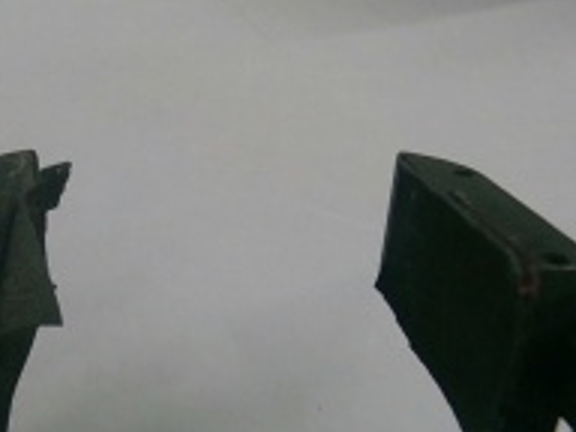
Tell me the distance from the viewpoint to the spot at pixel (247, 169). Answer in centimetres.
Maybe 20.2 centimetres.

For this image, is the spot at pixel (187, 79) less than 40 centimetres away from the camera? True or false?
true

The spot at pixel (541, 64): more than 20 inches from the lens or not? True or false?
false

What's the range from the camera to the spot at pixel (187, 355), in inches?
About 5.9 inches.

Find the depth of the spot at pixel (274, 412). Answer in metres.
It's roughly 0.146 metres from the lens.

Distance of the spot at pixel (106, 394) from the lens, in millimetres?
About 139 millimetres.

